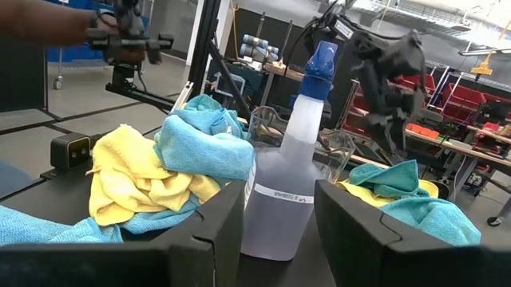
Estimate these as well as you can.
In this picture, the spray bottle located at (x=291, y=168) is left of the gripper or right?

right

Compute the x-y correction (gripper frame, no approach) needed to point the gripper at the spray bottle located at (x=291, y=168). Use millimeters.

right by 29 millimeters and down by 75 millimeters

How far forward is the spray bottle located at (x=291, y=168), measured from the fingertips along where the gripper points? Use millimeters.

175 millimeters

